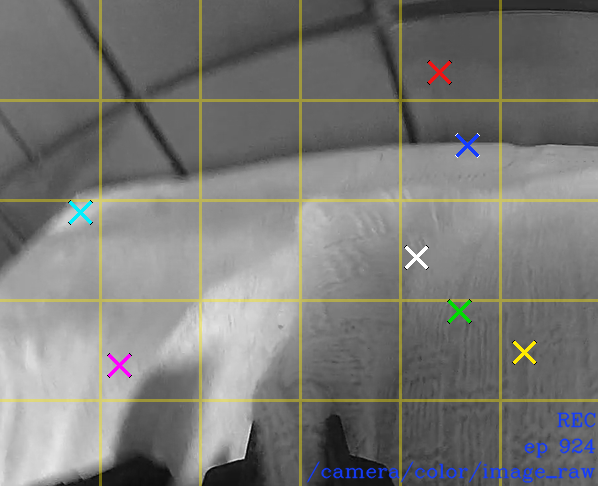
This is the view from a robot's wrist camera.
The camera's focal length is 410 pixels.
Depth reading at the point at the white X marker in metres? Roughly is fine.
0.22
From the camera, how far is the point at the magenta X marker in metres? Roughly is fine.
0.37
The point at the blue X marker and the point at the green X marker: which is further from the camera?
point at the blue X marker
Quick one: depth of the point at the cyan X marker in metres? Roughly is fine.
0.72
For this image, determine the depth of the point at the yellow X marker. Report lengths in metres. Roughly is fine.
0.17
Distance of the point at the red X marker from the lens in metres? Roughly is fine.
0.42
